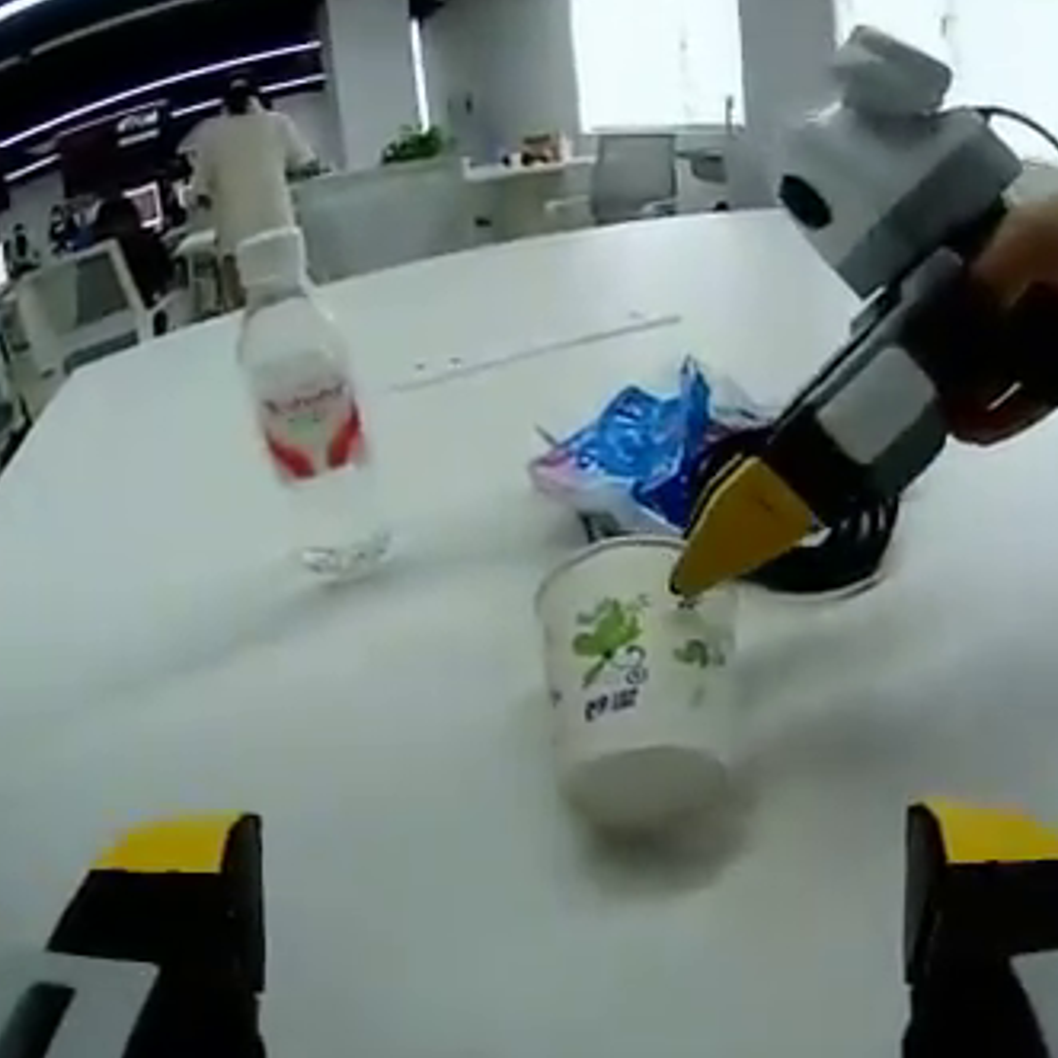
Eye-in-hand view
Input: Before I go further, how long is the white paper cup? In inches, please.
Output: 4.0
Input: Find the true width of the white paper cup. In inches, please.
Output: 2.3
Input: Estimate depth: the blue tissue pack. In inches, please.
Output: 14.1
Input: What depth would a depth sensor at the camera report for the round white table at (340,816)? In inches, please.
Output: 8.6
